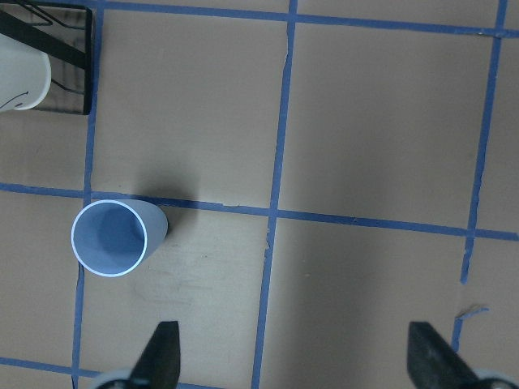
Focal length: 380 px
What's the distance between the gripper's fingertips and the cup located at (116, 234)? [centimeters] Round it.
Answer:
approx. 35 cm
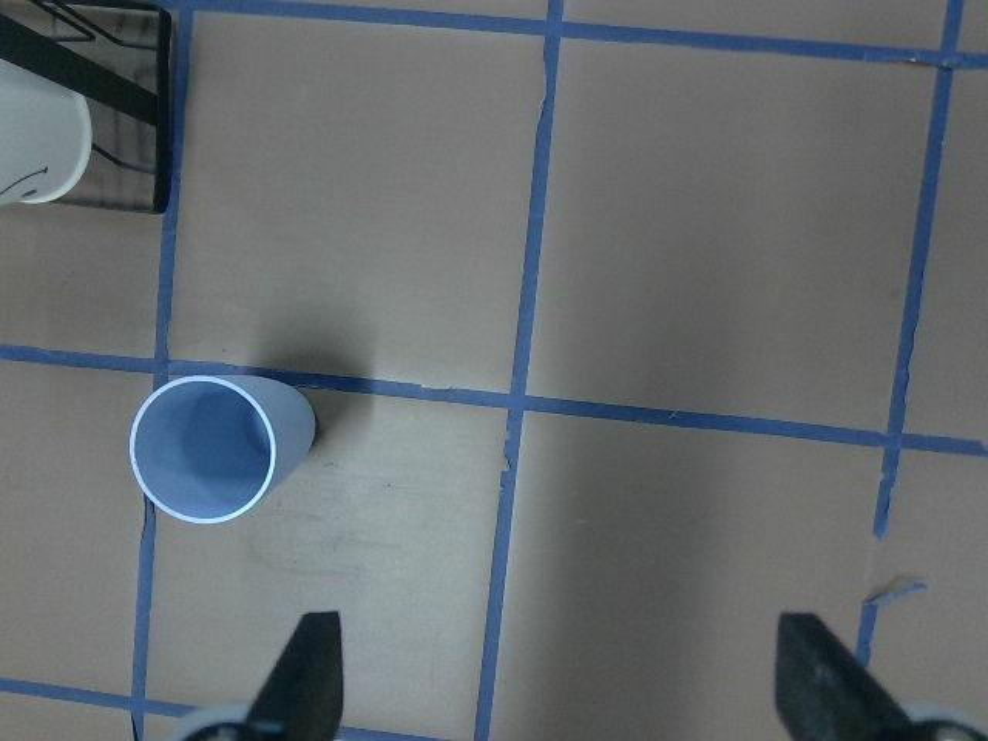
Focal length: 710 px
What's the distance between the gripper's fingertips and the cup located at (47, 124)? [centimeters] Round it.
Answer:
approx. 37 cm
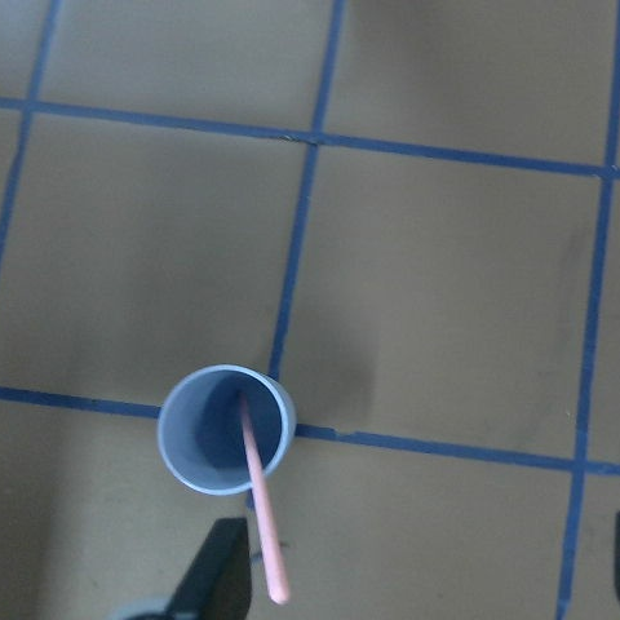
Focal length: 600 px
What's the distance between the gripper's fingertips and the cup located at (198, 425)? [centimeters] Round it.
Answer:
approx. 30 cm
